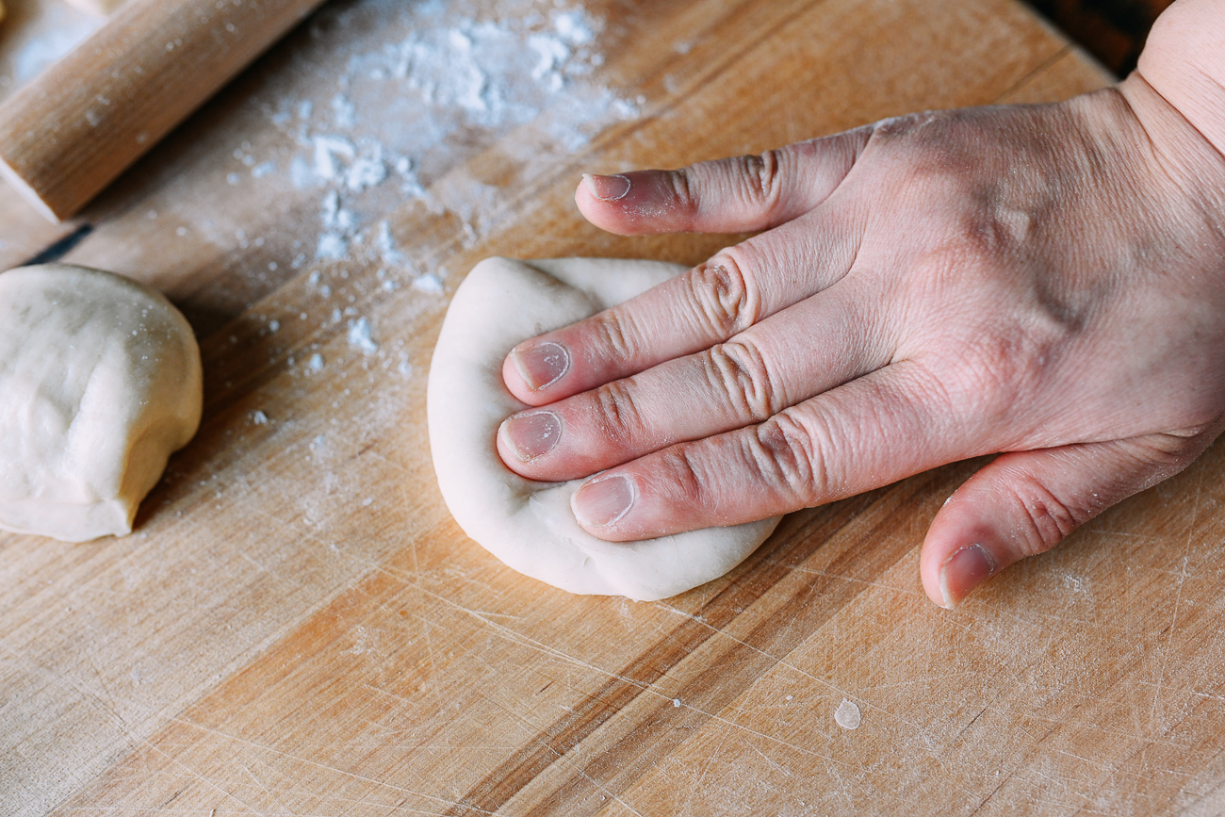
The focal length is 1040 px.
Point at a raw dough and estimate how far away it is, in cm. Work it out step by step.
Position in the image: (488, 403)
Edge pixels: (473, 269), (620, 595)
Size in pixels = sqrt((620 - 473)^2 + (595 - 269)^2) = 358 px
Actual size ≈ 7.3 cm
Depth = focal length * actual size / size in pixels = 1040 * 7.3 / 358 = 21.2 cm
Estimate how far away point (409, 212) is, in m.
0.250
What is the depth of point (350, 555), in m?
0.223
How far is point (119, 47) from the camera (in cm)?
23.6
